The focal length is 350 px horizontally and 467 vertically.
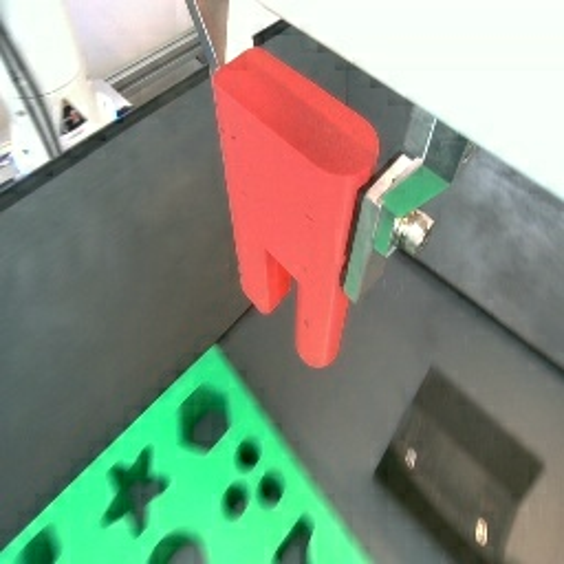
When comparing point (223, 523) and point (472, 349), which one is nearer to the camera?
point (223, 523)

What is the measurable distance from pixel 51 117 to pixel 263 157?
448 millimetres

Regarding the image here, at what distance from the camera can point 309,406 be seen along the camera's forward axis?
39.2 centimetres

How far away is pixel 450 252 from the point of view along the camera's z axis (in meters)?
0.461

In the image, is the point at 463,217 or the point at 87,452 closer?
the point at 87,452

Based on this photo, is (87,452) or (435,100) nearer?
(435,100)

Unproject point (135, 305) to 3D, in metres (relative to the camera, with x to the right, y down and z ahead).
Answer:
(-0.152, 0.017, 0.373)

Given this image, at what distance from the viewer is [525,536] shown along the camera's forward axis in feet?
1.079

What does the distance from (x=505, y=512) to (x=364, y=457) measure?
0.136m

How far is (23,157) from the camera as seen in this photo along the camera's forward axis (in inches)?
18.79

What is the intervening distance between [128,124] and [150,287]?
5.35 inches

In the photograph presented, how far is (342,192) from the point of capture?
0.107 meters

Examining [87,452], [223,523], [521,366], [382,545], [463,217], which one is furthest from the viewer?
[463,217]

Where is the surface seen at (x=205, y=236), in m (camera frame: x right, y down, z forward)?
(-0.084, -0.043, 0.415)

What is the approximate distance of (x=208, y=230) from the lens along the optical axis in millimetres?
417

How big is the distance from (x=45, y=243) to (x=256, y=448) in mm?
252

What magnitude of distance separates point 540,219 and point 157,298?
46.0 centimetres

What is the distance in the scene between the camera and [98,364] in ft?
1.161

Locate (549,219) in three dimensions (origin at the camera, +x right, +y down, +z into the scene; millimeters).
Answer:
(328, -58, 409)

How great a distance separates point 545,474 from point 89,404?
47.4cm

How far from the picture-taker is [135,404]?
37.5 cm

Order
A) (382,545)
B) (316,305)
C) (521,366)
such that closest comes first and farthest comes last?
(316,305), (382,545), (521,366)

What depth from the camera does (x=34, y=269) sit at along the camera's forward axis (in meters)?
0.324
